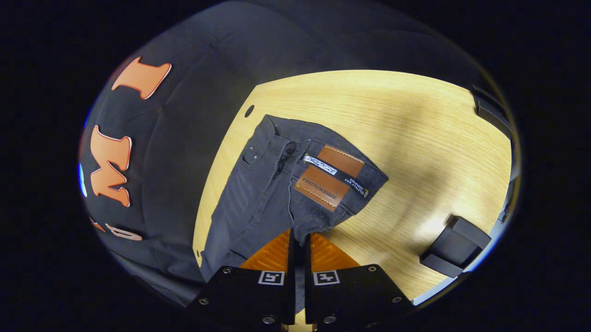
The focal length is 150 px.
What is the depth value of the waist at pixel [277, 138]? 229 mm
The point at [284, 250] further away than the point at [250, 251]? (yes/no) No
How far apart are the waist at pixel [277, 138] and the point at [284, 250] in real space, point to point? 185 mm
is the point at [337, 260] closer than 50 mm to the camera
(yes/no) No
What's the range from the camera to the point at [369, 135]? 161 mm
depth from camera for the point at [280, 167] 205 mm
